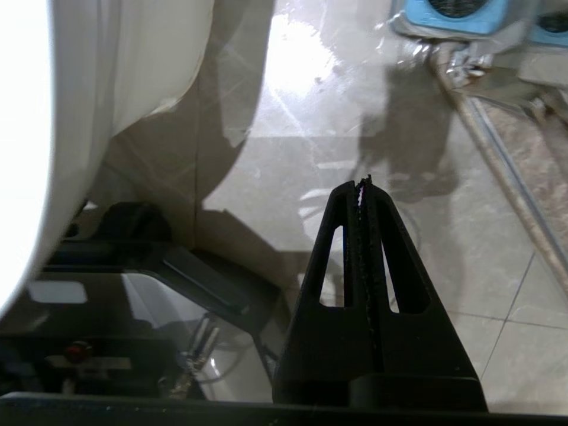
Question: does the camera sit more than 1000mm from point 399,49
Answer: No.

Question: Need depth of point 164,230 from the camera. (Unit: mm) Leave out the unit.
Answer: 673

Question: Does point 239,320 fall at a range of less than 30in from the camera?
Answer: Yes.

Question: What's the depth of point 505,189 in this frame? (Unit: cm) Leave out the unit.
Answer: 56

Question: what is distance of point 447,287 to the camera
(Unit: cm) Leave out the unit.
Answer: 65

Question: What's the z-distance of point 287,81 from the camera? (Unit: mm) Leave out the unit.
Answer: 581

